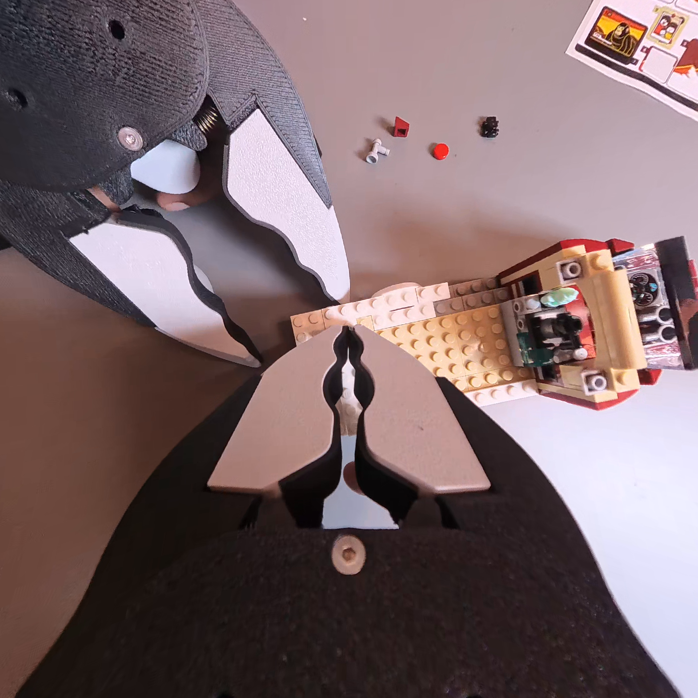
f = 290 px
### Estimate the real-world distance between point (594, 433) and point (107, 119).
25.0cm.

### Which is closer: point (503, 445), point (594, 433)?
Point (503, 445).

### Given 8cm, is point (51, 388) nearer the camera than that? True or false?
False.

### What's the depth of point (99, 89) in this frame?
7.8cm.

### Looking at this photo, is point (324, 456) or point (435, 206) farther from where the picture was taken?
Point (435, 206).

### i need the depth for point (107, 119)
8.1cm.

